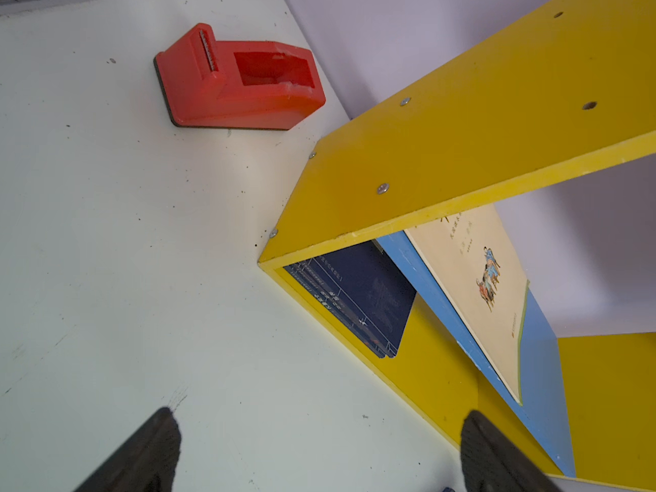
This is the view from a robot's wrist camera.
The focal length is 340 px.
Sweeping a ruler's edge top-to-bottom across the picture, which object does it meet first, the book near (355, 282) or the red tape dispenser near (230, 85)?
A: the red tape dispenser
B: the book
A: the red tape dispenser
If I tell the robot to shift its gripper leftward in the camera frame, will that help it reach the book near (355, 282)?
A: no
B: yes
A: no
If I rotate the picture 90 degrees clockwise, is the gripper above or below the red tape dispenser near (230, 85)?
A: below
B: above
A: below
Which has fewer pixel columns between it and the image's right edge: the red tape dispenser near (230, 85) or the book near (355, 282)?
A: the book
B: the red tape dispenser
A: the book
